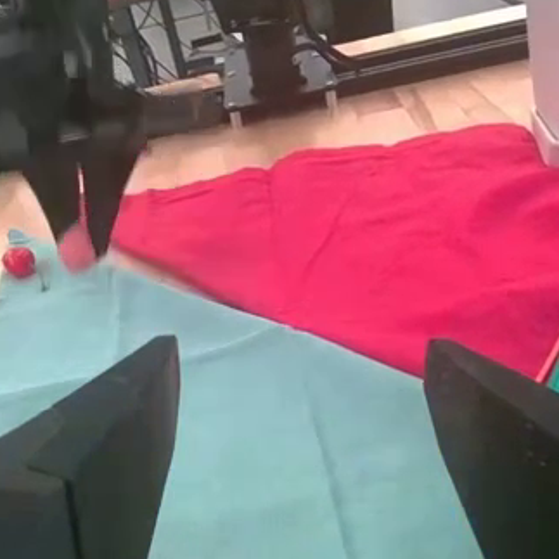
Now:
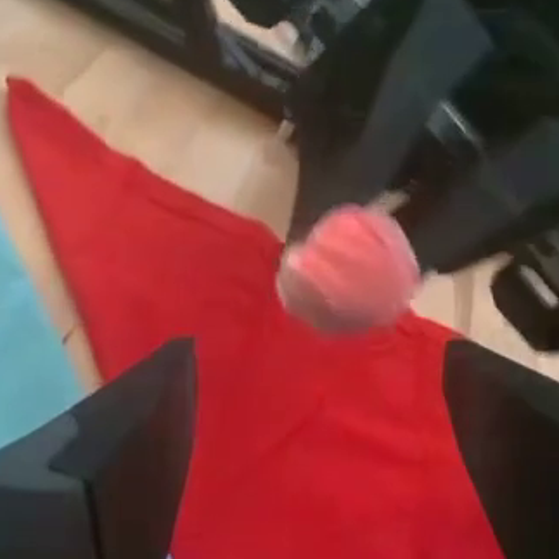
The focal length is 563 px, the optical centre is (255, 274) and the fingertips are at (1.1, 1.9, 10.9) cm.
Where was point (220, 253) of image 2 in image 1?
[230, 196]
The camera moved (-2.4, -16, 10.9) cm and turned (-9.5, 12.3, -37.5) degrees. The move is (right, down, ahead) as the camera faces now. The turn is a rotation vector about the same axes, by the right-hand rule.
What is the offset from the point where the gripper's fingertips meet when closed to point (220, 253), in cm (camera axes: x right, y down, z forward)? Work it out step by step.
Match in image 1: (230, 196)
Lens distortion: small
Without the rotation = (230, 196) rotated by (9.5, -12.3, 37.5) degrees = (199, 62)
Parallax in y = 62 - 253 = -191 px
Pixels from centre = 62 - 274 = -212 px
Depth = (focal length * move down - pixels from centre * move ahead) / parallax = (563 * (-16) - (-212) * 10.9) / (-191) = (-9008 - (-2310.8)) / (-191) = -6697.2 / (-191) = 35.1 cm
Right of the camera = (x - centre x) * depth / focal length = (220 - 255) * 35.1 / 563 = -2.2 cm
Down from the camera = (y - centre y) * depth / focal length = (253 - 274) * 35.1 / 563 = -1.3 cm
From the fingertips = (right, down, depth) - fingertips = (-2.2, -1.3, 35.1) - (1.1, 1.9, 10.9) = (-3.3, -3.2, 24.2) cm
Between the fingers? no
